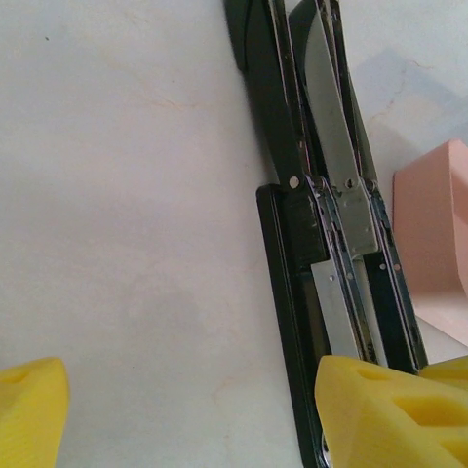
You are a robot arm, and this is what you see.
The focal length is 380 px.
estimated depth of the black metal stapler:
17.6 centimetres
